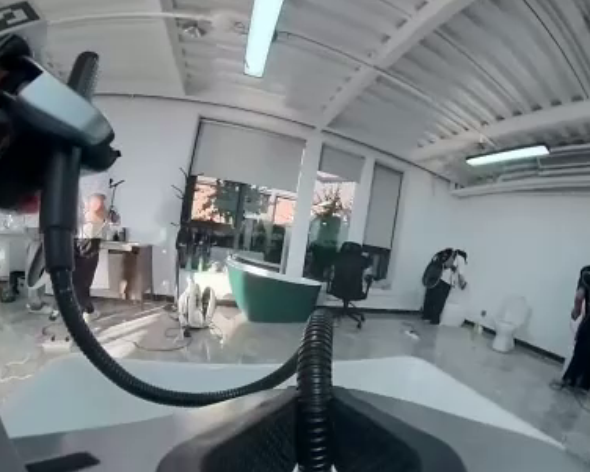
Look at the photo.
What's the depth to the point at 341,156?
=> The point at 341,156 has a depth from the camera of 3.65 meters.
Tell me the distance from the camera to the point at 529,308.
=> The depth of the point at 529,308 is 2.27 meters.
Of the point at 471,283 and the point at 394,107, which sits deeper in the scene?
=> Measured from the camera, the farther of the point at 471,283 and the point at 394,107 is the point at 471,283.
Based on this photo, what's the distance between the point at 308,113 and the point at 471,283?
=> The segment joining the point at 308,113 and the point at 471,283 has a length of 3.88 meters.
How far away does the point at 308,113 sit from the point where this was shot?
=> From the viewpoint of this photo, the point at 308,113 is 3.25 meters away.
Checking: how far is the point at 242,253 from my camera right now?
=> The depth of the point at 242,253 is 3.48 meters.
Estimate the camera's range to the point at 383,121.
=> The image puts the point at 383,121 at a depth of 3.08 meters.
